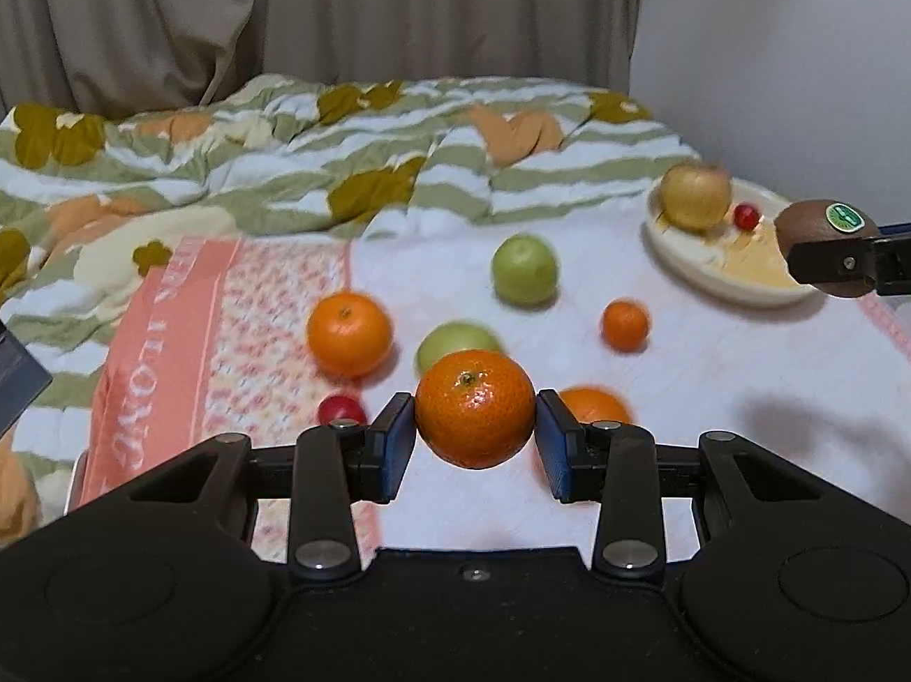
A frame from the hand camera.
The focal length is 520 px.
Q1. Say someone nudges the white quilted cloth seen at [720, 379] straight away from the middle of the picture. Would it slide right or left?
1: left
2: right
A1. 2: right

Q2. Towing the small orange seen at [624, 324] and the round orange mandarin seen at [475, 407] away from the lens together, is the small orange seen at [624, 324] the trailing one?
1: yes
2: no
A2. 2: no

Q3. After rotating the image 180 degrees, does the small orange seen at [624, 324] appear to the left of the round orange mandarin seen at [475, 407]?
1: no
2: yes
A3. 2: yes

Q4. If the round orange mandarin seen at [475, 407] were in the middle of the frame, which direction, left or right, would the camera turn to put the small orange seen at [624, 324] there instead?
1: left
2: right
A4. 2: right

